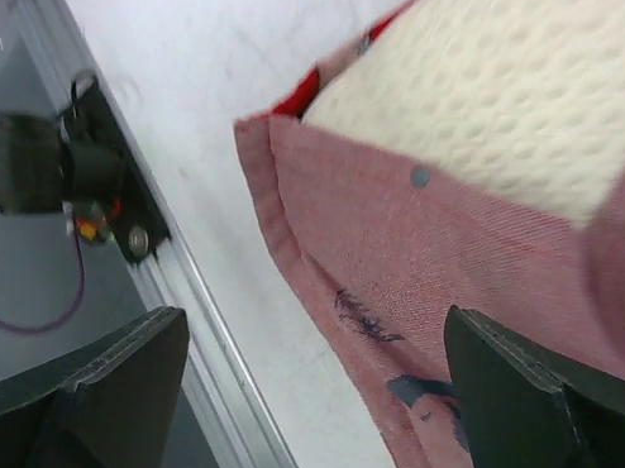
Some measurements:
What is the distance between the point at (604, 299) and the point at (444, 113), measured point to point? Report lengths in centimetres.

Straight-line distance, the point at (604, 299) to the point at (444, 113): 11.5 cm.

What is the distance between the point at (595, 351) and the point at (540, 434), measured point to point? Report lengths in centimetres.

Straight-line distance, the point at (595, 351) to the point at (540, 434): 13.2 cm.

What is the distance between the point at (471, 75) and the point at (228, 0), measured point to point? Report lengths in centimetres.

Straight-line distance, the point at (471, 75) to the point at (228, 0): 26.1 cm.

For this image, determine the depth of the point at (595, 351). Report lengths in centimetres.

The scene depth at the point at (595, 351) is 19.7 cm.

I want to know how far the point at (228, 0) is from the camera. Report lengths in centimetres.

The point at (228, 0) appears at a camera distance of 42.3 cm.

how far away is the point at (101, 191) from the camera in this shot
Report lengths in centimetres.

In this image, the depth of the point at (101, 191) is roughly 49.6 cm.

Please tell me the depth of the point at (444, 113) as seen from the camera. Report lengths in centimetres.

Relative to the camera, the point at (444, 113) sits at a depth of 25.1 cm.

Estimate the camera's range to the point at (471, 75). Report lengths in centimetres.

Along the camera's viewing axis, the point at (471, 75) is 24.2 cm out.

